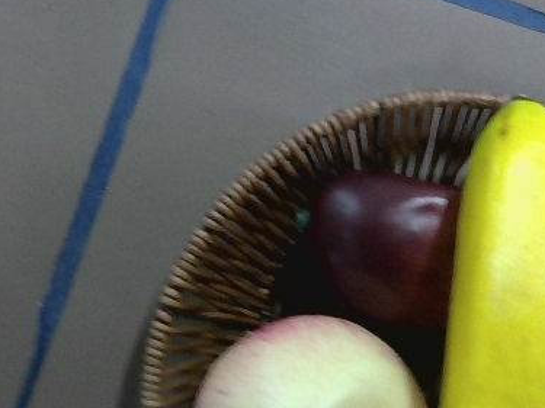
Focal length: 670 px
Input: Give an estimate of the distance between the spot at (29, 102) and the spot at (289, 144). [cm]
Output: 12.2 centimeters
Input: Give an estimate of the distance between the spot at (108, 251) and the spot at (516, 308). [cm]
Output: 17.6 centimeters
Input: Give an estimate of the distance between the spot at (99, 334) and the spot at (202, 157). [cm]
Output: 9.0 centimeters
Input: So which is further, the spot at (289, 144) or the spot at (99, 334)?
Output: the spot at (99, 334)
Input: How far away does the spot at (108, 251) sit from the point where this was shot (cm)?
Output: 29.3 centimeters
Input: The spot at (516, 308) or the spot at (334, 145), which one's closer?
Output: the spot at (516, 308)
